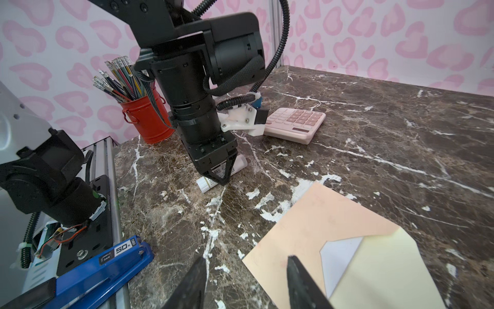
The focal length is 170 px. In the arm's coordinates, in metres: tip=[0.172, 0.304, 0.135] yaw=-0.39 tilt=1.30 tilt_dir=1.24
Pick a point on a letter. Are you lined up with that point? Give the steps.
Letter: pixel (340, 257)
Going straight down, the gripper lands at: (269, 302)
Error right in the image ≈ 0.085 m
Error up in the image ≈ 0.036 m
Image right, in the arm's axes = (cos(yaw), sin(yaw)) = (cos(-0.39), sin(-0.39)) = (0.925, -0.380)
Image up, in the arm's axes = (-sin(yaw), cos(yaw)) = (0.380, 0.925)
Move = error right × image right + error up × image up = 0.085 × (0.925, -0.380) + 0.036 × (0.380, 0.925) = (0.092, 0.001) m
Goal = tip + move = (0.172, 0.304) + (0.092, 0.001) = (0.264, 0.305) m
Distance to move = √(0.092² + 0.001²) = 0.092 m
Lined up (within 0.02 m)? 0.092 ≥ 0.02, so no
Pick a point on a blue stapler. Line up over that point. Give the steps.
Blue stapler: pixel (107, 264)
Going straight down, the gripper lands at: (269, 302)
Error right in the image ≈ -0.186 m
Error up in the image ≈ 0.034 m
Image right, in the arm's axes = (cos(yaw), sin(yaw)) = (cos(-0.39), sin(-0.39)) = (0.925, -0.380)
Image up, in the arm's axes = (-sin(yaw), cos(yaw)) = (0.380, 0.925)
Move = error right × image right + error up × image up = -0.186 × (0.925, -0.380) + 0.034 × (0.380, 0.925) = (-0.159, 0.102) m
Goal = tip + move = (0.172, 0.304) + (-0.159, 0.102) = (0.013, 0.406) m
Distance to move = √((-0.159)² + 0.102²) = 0.189 m
Lined up to begin with (within 0.02 m)? 0.189 ≥ 0.02, so no
